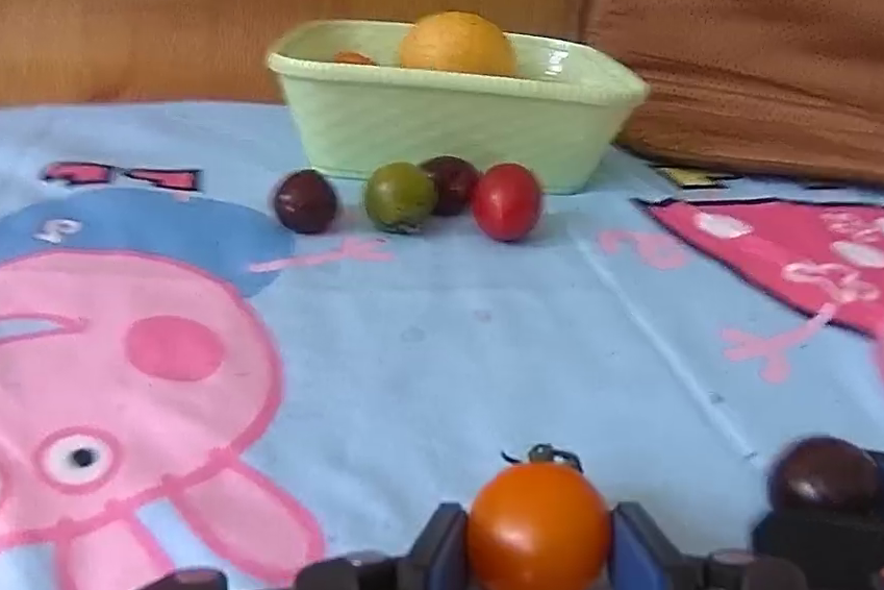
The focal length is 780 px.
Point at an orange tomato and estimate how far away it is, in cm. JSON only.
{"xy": [538, 526], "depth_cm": 13.8}
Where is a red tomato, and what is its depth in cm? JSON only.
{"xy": [509, 192], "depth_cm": 28.2}
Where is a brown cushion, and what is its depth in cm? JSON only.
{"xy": [787, 8], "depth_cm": 52.9}
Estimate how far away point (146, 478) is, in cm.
16.1
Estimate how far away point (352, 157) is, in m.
0.32
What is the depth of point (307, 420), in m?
0.19
